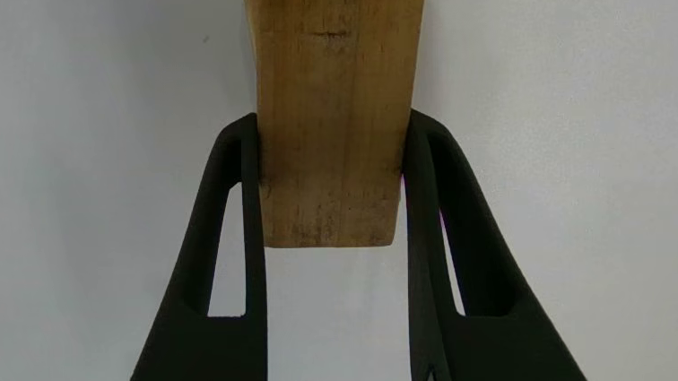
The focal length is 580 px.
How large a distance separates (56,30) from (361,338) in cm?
16.8

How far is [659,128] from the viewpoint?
8.83 inches

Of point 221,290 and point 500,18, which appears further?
point 221,290

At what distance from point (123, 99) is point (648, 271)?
21.9 cm

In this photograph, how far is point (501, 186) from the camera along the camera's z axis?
0.225m

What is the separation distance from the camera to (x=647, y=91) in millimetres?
216

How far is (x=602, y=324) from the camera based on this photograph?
264mm

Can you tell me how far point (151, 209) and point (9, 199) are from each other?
51 millimetres

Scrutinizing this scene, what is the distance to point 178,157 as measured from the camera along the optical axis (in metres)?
0.199

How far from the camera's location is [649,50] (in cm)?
20.9

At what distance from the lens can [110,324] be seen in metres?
0.223

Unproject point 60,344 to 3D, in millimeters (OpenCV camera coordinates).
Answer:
(-112, 62, 223)

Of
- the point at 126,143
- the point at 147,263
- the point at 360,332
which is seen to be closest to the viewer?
the point at 126,143

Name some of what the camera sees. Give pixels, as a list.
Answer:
- rectangular building blocks (332, 102)

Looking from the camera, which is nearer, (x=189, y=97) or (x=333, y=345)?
(x=189, y=97)

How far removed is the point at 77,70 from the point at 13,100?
0.025 m

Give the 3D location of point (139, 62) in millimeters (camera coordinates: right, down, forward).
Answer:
(-66, -42, 182)

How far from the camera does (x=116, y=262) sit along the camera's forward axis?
0.696 feet
